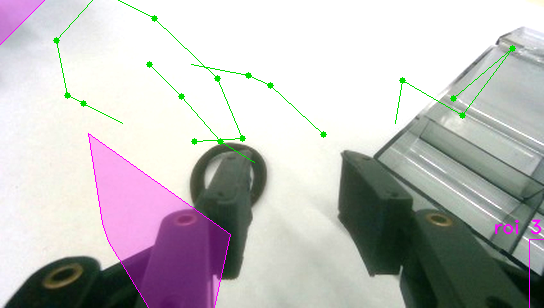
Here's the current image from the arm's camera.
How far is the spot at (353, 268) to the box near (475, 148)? 0.110 meters
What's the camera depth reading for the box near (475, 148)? 0.171 meters
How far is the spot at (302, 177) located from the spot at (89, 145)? 0.139 meters
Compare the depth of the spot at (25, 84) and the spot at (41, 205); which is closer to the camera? the spot at (41, 205)
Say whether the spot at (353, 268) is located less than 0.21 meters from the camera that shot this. yes
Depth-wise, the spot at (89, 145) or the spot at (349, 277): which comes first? the spot at (349, 277)
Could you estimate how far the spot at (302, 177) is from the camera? 0.164 meters
